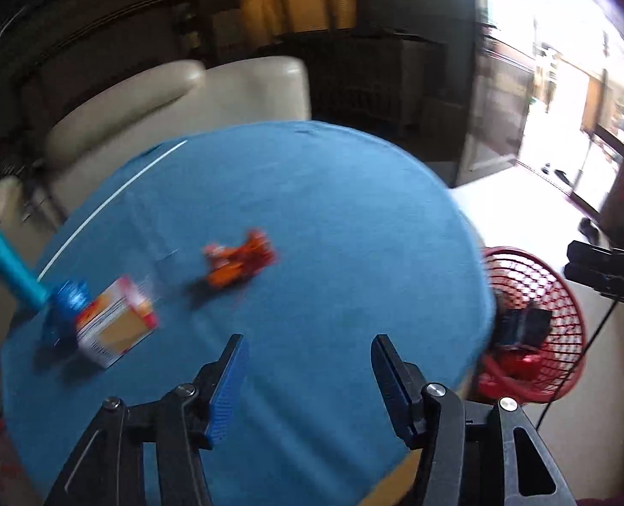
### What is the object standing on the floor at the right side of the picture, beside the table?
A red basket

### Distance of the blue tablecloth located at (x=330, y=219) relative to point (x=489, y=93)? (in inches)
55.9 inches.

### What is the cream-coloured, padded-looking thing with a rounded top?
It looks like the back of a sofa or padded chair.

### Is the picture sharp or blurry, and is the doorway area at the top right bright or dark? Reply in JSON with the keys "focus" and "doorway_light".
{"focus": "blurry", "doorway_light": "bright"}

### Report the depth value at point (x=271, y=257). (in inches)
10.4 inches.

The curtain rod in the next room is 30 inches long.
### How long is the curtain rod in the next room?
The curtain rod in the next room is 30 inches long.

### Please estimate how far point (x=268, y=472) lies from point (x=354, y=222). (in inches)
11.0 inches.

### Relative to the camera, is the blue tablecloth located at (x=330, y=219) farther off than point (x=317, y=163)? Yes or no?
No.

